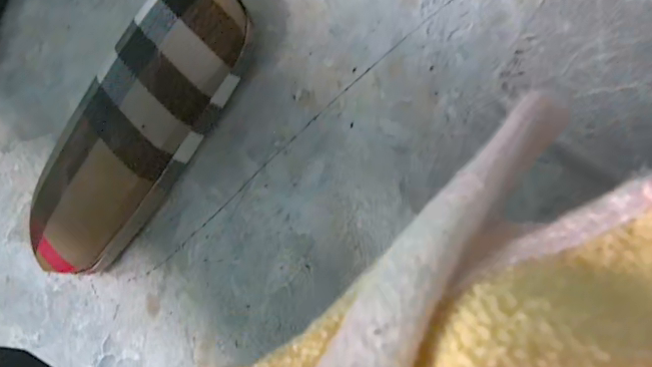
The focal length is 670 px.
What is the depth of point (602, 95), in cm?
20.7
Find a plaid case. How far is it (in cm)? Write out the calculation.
Position in the image: (140, 127)
Edge pixels: (85, 95), (188, 161)
Apparent span = √((188 − 85)² + (161 − 95)²) = 122 px
Actual span ≈ 6.1 cm
Distance from the camera = focal length × actual span / apparent span = 670 × 6.1 / 122 = 33.5 cm
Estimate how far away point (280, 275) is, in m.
0.30
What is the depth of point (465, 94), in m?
0.27
